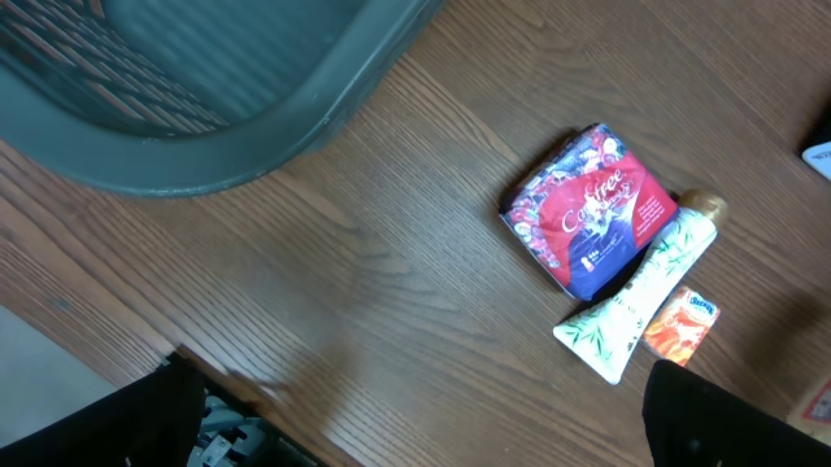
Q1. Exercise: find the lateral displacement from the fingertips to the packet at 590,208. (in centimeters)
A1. 15.5 centimeters right

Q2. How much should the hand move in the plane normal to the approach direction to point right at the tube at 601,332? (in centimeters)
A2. 17.7 centimeters right, 19.0 centimeters down

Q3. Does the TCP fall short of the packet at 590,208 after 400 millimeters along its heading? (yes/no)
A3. no

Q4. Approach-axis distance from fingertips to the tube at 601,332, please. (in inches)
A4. 9.9 inches

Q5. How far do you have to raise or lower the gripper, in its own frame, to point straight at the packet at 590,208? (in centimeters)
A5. 7.4 centimeters down

